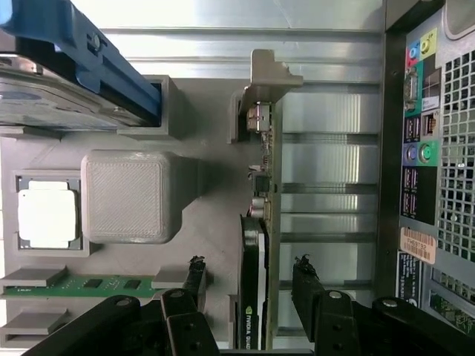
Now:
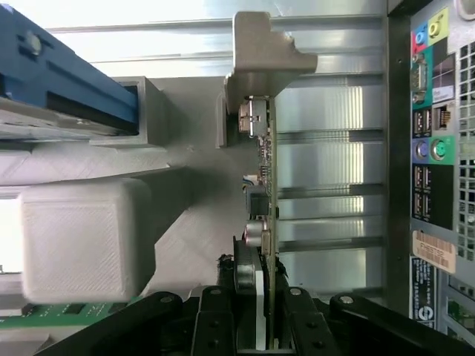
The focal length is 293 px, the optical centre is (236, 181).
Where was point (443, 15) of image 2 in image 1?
[432, 34]
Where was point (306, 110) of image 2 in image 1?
[309, 114]
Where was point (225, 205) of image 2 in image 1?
[231, 195]
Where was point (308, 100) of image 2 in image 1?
[311, 105]
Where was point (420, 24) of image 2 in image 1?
[413, 41]
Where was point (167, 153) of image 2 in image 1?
[182, 146]
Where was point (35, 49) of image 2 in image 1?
[96, 46]
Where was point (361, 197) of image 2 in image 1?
[356, 196]
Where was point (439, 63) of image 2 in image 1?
[428, 76]
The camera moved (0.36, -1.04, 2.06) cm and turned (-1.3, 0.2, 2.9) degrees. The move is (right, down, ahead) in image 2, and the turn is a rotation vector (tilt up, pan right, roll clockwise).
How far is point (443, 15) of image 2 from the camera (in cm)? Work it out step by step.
Same point in image 1: (432, 34)
Lens distortion: small
With the camera's turn undone = (432, 34) rotated by (1.3, -0.2, -2.9) degrees = (425, 16)
Parallax in x = 425 - 443 = -18 px
Pixels from centre = 425 - 236 = 189 px
Depth = (focal length * move right - pixels from centre * move ahead) / parallax = (293 * 0.36 - 189 * 2.06) / (-18) = (105.48 - 389.34) / (-18) = -283.86 / (-18) = 15.8 cm
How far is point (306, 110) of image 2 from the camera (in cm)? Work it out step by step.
Same point in image 1: (309, 114)
Lens distortion: small
With the camera's turn undone = (309, 114) rotated by (1.3, -0.2, -2.9) degrees = (305, 103)
Parallax in y = 103 - 110 = -7 px, too small to triangulate
Depth: about 20.9 cm
